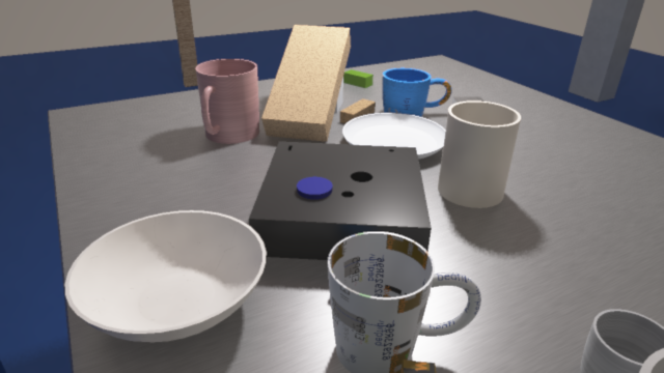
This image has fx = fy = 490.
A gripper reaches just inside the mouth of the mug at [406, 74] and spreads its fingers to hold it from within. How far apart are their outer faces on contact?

7.2 centimetres.

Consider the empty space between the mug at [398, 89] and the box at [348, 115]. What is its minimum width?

1.3 centimetres.

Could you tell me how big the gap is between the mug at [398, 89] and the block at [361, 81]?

11.3 centimetres.

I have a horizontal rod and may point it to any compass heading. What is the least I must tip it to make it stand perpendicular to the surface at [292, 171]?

90°.

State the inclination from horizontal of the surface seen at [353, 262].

86°.

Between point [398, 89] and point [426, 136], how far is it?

9.3 centimetres.

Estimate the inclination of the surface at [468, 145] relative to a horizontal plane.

90°.

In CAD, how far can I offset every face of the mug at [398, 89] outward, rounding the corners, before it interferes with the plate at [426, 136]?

1.0 centimetres.

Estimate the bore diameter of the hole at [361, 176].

2.6 centimetres.

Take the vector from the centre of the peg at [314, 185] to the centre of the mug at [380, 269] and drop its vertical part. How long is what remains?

18.5 centimetres.

